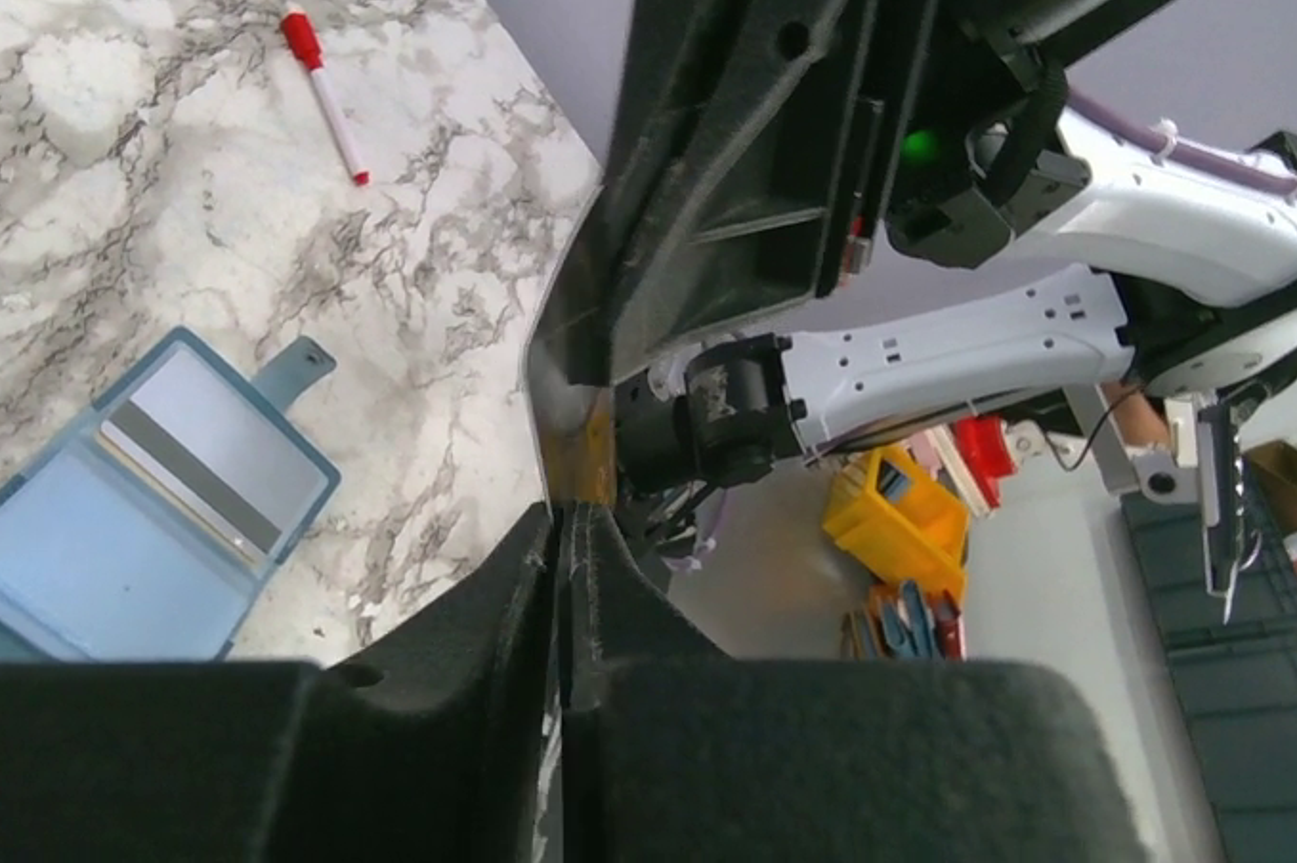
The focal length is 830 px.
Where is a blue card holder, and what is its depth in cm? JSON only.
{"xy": [107, 566], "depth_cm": 30.4}
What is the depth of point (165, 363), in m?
0.357
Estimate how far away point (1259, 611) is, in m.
2.160
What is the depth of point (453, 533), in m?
0.467
